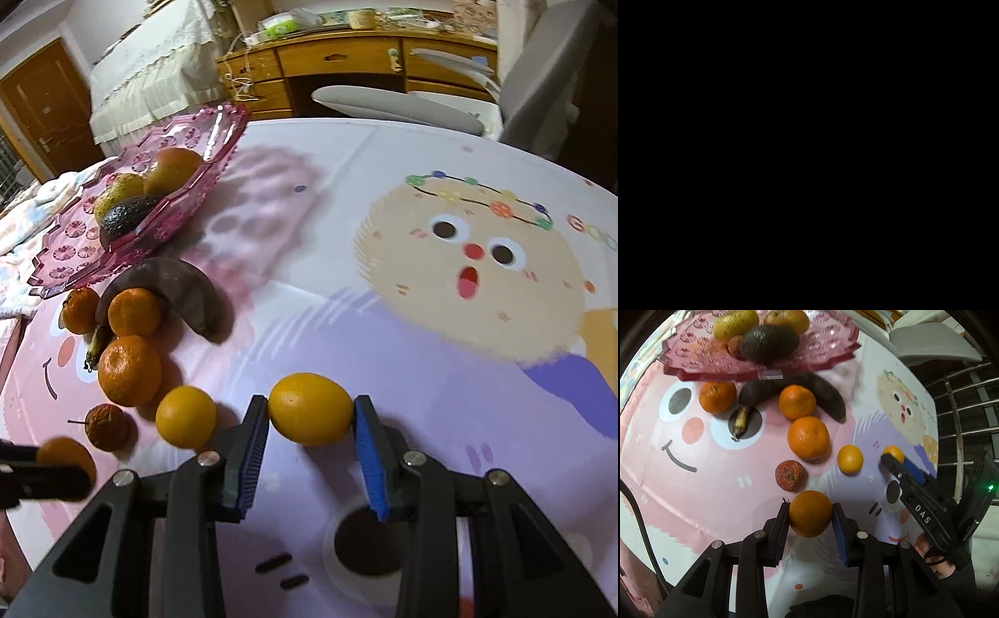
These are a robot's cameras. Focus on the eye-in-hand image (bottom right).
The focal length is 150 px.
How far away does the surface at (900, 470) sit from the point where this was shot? 0.155 meters
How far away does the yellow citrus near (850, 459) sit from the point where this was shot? 0.162 meters
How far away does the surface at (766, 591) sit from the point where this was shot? 0.149 meters
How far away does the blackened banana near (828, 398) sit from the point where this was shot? 0.160 meters
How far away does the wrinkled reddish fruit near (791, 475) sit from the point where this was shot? 0.141 meters
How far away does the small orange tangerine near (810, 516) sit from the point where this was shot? 0.100 meters
